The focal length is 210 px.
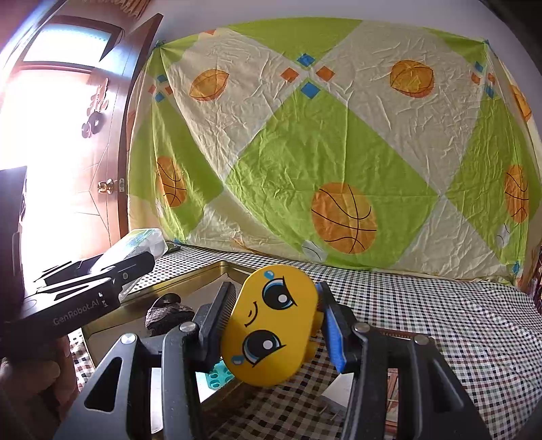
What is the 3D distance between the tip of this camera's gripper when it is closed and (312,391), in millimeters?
133

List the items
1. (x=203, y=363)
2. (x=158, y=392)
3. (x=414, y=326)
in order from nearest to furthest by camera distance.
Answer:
(x=203, y=363), (x=158, y=392), (x=414, y=326)

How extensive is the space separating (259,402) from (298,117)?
1.703 ft

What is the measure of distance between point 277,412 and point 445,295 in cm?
41.1

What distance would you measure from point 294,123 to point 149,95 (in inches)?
23.16

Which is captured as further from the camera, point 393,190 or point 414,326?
point 393,190

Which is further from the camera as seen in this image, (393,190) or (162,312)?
(393,190)

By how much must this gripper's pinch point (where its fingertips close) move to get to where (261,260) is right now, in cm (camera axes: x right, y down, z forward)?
(-3.2, 3.4, 41.1)

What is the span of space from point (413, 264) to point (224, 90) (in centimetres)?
67.1

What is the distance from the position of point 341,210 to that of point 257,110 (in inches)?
12.58

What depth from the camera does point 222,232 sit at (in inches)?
22.72

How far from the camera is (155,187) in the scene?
61.3cm

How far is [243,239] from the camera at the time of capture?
567 millimetres

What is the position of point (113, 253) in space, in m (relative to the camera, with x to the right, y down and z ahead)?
(-0.149, 0.018, 0.151)

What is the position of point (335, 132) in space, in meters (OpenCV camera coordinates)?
(0.139, -0.225, 0.412)

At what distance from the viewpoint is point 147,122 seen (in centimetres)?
57.4

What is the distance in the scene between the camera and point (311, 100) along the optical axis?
41.2 centimetres

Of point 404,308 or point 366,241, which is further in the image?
point 366,241

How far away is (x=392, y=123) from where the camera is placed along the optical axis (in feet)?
1.198

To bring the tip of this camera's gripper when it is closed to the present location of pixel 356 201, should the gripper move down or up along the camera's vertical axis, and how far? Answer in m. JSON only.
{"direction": "up", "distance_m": 0.106}

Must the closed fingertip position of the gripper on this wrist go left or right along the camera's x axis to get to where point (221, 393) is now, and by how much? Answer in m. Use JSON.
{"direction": "left", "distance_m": 0.040}

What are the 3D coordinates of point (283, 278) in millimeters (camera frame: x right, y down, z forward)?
(5, 22, 101)

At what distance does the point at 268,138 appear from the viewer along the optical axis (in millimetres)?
462

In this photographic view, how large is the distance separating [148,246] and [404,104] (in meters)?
0.550

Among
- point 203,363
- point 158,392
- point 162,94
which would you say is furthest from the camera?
point 162,94

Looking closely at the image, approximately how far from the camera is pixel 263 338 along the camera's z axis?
0.082 meters

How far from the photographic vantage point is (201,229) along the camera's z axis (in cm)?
59.3
